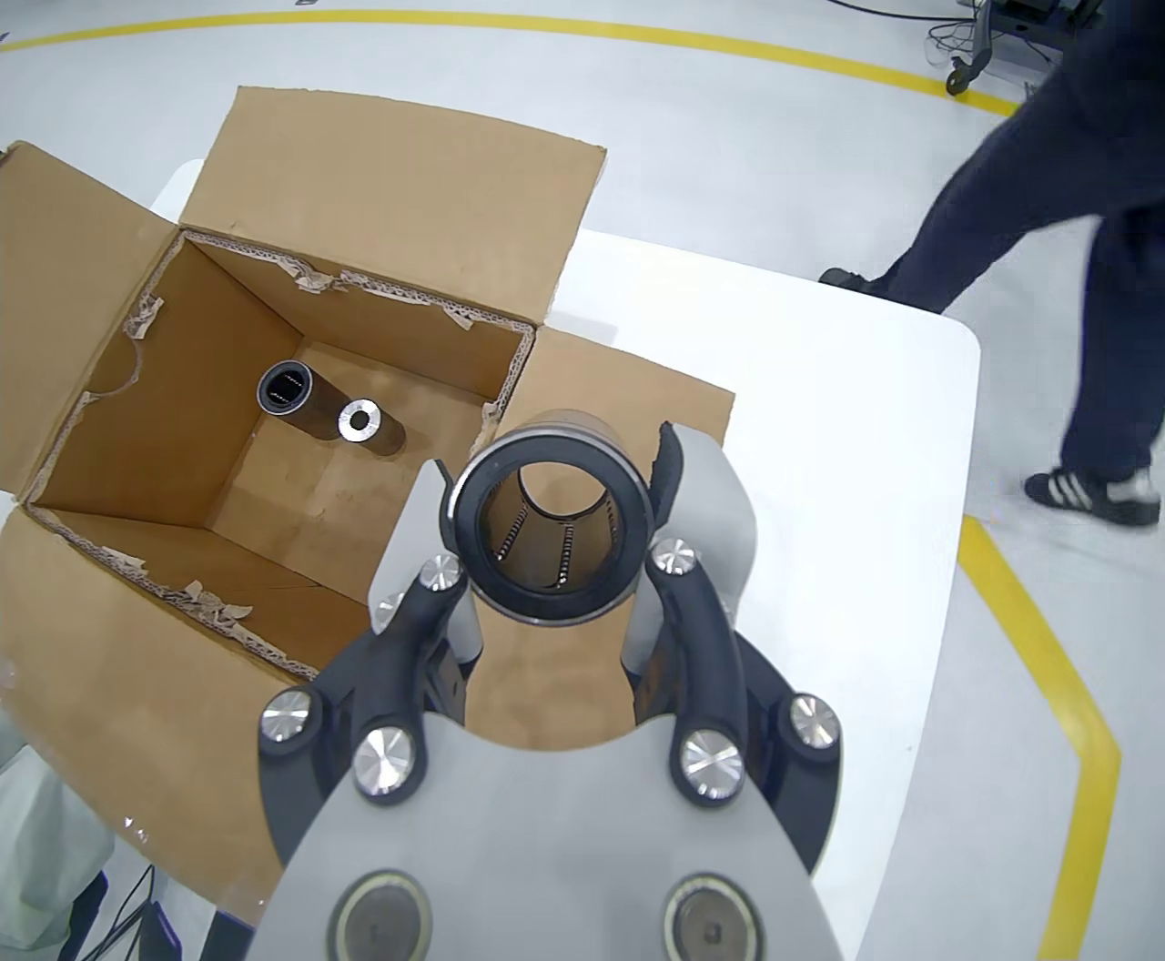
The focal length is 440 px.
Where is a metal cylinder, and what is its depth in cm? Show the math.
Pixel: (293, 391)
Opposite edges: (291, 424), (317, 373)
Span in pixels = sqrt((317 - 291)^2 + (424 - 373)^2) = 57 px
Real span: about 4.8 cm
Distance from the camera = focal length * real span / span in pixels = 440 * 4.8 / 57 = 37.1 cm
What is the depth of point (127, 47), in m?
1.864
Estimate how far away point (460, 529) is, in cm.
10.1
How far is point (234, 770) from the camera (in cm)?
21.4
